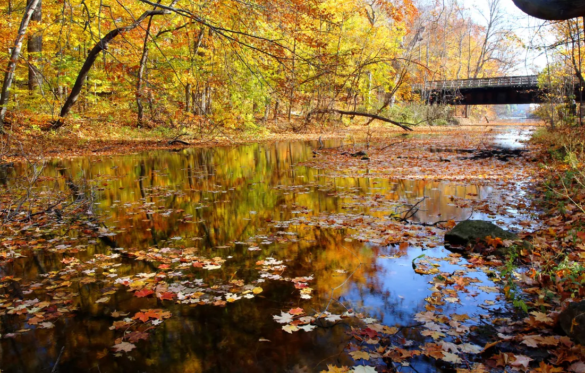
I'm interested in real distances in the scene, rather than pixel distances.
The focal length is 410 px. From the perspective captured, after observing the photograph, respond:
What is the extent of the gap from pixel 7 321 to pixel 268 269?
2.75 meters

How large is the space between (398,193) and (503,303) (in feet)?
17.5

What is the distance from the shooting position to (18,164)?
1471 cm

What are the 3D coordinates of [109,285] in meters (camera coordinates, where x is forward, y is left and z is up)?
(4.59, 2.09, -1.13)

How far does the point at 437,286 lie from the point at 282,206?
4.25m

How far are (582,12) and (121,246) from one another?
8862 mm

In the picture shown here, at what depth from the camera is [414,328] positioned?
12.4 ft

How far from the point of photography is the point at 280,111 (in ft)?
116

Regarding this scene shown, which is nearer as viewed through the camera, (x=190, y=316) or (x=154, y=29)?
(x=190, y=316)

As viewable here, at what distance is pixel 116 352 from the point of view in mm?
3371

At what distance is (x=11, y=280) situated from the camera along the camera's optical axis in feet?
15.5

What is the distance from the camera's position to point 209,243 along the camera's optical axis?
6136 mm

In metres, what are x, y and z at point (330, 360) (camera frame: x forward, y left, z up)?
(3.29, -0.29, -1.38)

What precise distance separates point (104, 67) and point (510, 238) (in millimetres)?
5782

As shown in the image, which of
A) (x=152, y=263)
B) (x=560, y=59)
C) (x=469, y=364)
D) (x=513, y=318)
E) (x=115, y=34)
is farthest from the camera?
(x=560, y=59)

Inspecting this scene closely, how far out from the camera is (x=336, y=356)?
3.33m

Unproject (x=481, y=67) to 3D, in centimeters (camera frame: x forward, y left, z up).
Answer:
(5476, -2464, 1569)

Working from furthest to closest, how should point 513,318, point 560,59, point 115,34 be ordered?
1. point 560,59
2. point 115,34
3. point 513,318

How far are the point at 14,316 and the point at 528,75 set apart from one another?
1692 inches

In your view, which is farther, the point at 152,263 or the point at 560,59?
the point at 560,59

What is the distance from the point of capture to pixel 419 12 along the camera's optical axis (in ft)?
90.7

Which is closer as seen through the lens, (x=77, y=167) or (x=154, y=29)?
(x=77, y=167)

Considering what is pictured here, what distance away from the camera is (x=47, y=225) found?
6.93 meters
